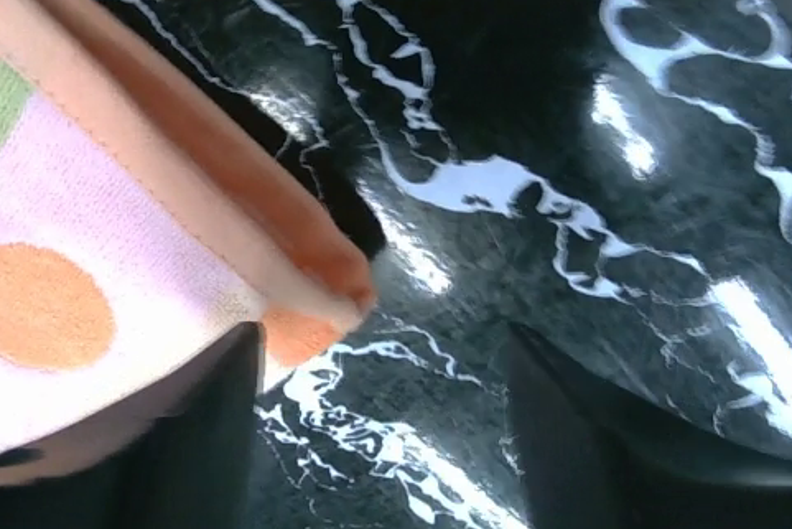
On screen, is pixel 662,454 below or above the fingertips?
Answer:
Below
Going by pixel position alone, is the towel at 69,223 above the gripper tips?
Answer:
Yes
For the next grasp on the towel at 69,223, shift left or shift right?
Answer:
Left
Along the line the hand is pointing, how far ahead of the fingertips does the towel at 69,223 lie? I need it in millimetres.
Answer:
Roughly 25mm
